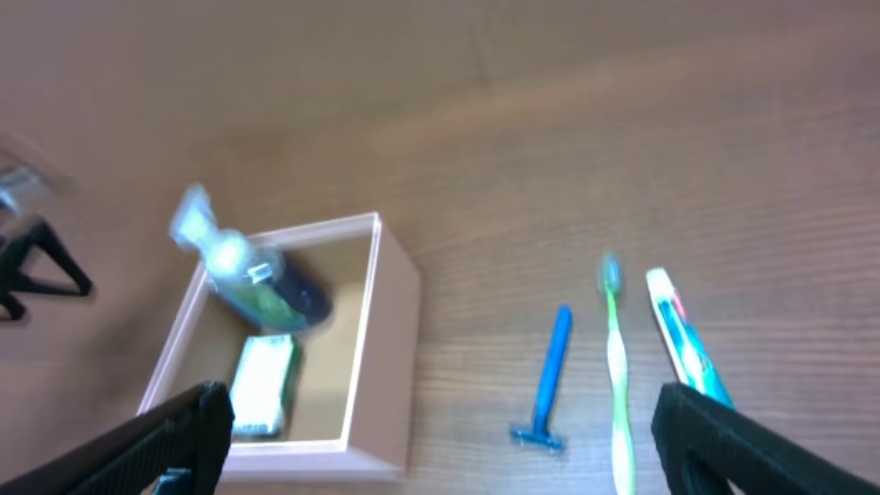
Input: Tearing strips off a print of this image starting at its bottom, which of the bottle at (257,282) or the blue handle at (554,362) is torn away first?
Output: the blue handle
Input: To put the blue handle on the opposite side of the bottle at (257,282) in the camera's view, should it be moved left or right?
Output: left
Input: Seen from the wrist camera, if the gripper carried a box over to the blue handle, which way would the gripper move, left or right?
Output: right
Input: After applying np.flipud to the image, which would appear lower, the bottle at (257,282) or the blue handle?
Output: the bottle
